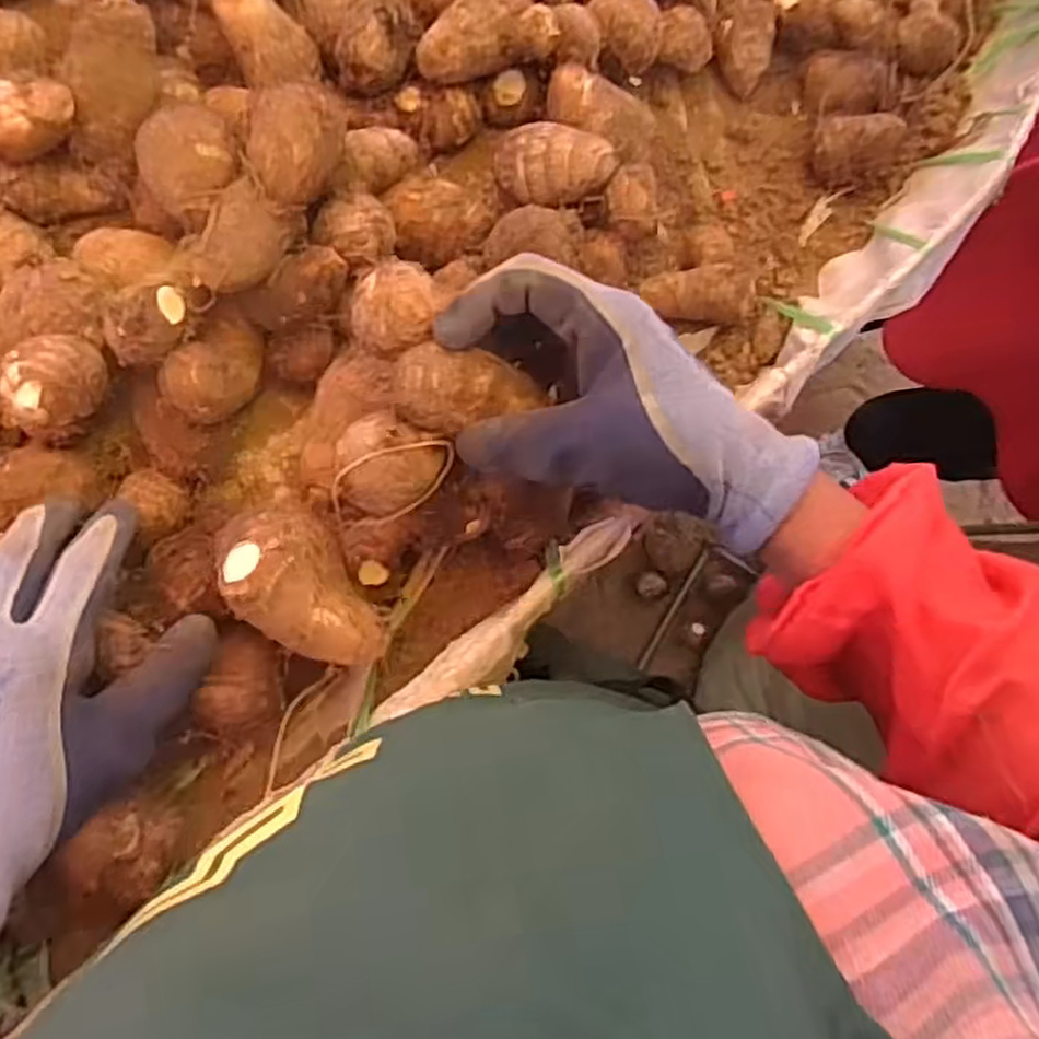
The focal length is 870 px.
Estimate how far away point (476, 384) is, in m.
0.34
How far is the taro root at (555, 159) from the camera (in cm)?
46.8
